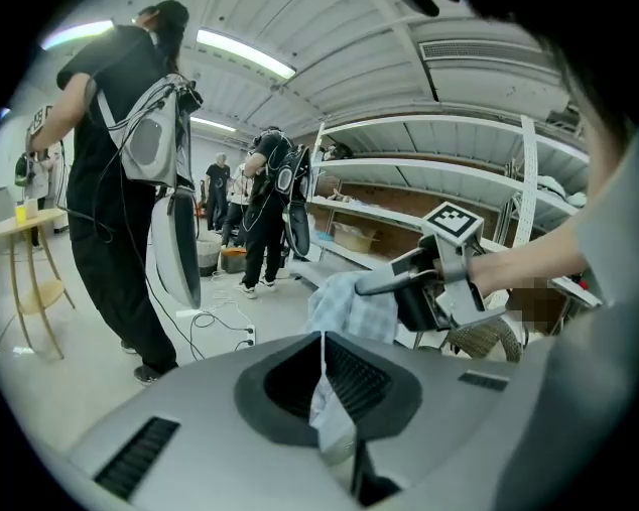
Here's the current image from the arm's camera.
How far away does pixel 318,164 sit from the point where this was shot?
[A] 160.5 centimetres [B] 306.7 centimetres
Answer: A
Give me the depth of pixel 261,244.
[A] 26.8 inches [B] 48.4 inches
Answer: B
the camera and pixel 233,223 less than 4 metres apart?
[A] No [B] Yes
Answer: B
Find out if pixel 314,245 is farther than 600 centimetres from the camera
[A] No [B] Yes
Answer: A
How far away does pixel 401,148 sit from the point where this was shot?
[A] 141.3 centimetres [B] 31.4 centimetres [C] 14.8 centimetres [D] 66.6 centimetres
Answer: A
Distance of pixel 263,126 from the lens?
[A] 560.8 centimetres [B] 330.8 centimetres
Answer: B
